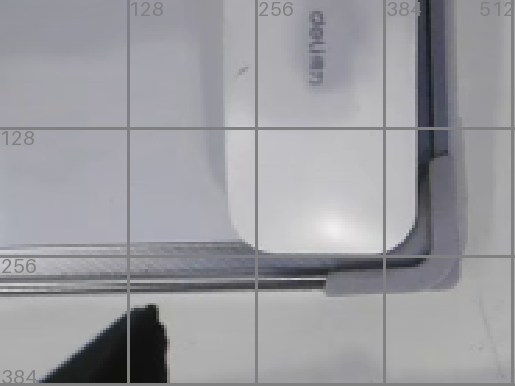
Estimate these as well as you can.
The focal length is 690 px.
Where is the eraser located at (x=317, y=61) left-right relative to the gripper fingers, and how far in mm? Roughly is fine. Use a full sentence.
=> Measured sideways from the fingers, the position of the eraser located at (x=317, y=61) is 9 mm to the left.
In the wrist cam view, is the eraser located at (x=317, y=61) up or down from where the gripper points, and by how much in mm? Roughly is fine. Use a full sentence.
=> In the tool frame, the up-or-down offset from the tool line to the eraser located at (x=317, y=61) is 25 mm up.
